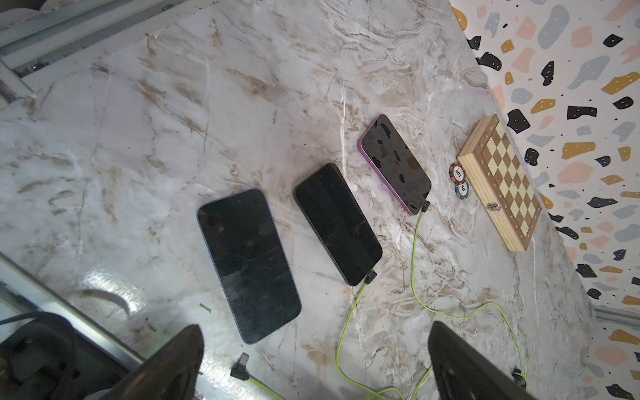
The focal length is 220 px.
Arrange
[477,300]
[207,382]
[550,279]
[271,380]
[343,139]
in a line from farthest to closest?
[550,279], [477,300], [343,139], [271,380], [207,382]

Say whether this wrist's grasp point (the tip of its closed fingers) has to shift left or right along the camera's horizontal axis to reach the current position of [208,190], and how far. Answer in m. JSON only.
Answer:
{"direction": "left", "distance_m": 0.111}

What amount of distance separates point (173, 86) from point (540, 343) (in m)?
0.826

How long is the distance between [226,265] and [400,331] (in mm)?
269

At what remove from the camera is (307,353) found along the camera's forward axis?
0.880ft

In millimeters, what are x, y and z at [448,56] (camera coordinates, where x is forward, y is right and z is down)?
(429, 254, -273)

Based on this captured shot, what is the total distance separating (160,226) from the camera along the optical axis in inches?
8.36

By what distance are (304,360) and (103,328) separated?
0.197 metres

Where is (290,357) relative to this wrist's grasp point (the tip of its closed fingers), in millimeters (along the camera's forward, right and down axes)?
(163, -29, 110)

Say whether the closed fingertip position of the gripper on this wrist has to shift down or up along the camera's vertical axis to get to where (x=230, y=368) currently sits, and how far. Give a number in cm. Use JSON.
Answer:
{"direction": "down", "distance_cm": 10.4}

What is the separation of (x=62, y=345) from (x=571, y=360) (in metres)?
0.992

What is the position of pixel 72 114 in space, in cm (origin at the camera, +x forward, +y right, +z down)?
(19.0, -20.6, -7.5)

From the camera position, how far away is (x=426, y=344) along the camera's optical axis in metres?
0.355

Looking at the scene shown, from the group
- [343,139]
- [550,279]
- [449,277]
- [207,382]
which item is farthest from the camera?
[550,279]

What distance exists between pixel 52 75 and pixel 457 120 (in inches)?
21.61

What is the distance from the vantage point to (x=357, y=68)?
0.328 meters

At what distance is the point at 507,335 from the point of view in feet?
1.500

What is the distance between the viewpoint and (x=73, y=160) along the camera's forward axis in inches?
7.42

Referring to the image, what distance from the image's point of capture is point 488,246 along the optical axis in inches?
17.60

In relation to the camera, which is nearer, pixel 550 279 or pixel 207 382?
pixel 207 382

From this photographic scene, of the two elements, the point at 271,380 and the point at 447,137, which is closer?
the point at 271,380

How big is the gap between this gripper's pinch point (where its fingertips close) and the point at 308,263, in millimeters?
181

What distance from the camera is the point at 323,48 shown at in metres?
0.305

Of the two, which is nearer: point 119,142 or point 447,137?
point 119,142

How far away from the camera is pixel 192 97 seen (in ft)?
0.758

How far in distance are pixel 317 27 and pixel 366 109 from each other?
0.120m

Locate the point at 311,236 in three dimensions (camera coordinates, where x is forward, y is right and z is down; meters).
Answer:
(0.279, -0.005, 0.034)
